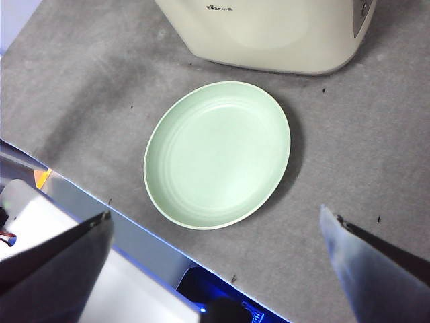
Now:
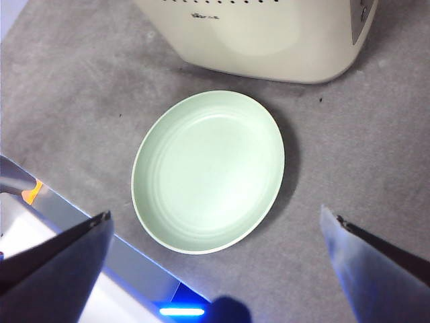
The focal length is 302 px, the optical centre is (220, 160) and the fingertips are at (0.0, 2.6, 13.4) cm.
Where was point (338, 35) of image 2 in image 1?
[341, 28]
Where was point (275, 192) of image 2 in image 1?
[281, 175]
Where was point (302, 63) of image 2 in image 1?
[308, 54]
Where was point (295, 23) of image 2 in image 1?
[304, 16]
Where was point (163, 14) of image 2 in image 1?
[182, 7]
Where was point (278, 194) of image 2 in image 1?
[283, 176]
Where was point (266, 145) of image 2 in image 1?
[273, 131]
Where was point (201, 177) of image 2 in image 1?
[211, 162]
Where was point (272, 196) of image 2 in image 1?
[277, 179]
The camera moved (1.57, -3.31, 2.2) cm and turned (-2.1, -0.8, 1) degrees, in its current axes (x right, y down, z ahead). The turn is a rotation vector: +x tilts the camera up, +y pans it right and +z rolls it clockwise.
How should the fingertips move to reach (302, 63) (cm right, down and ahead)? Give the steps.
Match in image 1: (308, 54)
Lens distortion: small
Corrected for the turn = (308, 54) rotated by (2.1, 0.8, -1) degrees = (312, 39)
Disparity in y = 39 - 63 = -24 px
Pixels from centre = 39 - 160 = -121 px
Depth = (focal length * move down - pixels from centre * move ahead) / disparity = (302 * (-3.31) - (-121) * 2.2) / (-24) = (-999.62 - (-266.2)) / (-24) = -733.42 / (-24) = 30.6 cm
Right of the camera = (x - centre x) * depth / focal length = (302 - 220) * 30.6 / 302 = 8.3 cm
Down from the camera = (y - centre y) * depth / focal length = (63 - 160) * 30.6 / 302 = -9.8 cm
From the fingertips = (right, down, depth) - fingertips = (8.3, -9.8, 30.6) - (0.0, 2.6, 13.4) = (8.3, -12.4, 17.2) cm
Would closing now pinch that exact spot? no
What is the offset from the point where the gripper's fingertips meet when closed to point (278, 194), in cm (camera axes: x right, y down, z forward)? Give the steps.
Match in image 1: (283, 176)
Lens distortion: small
Corrected for the turn = (283, 176) rotated by (2.1, 0.8, -1) degrees = (288, 164)
Disparity in y = 164 - 194 = -30 px
Pixels from centre = 164 - 160 = 4 px
Depth = (focal length * move down - pixels from centre * move ahead) / disparity = (302 * (-3.31) - 4 * 2.2) / (-30) = (-999.62 - 8.8) / (-30) = -1008.42 / (-30) = 33.6 cm
Right of the camera = (x - centre x) * depth / focal length = (278 - 220) * 33.6 / 302 = 6.5 cm
Down from the camera = (y - centre y) * depth / focal length = (194 - 160) * 33.6 / 302 = 3.8 cm
From the fingertips = (right, down, depth) - fingertips = (6.5, 3.8, 33.6) - (0.0, 2.6, 13.4) = (6.5, 1.2, 20.2) cm
Would closing now pinch that exact spot? no
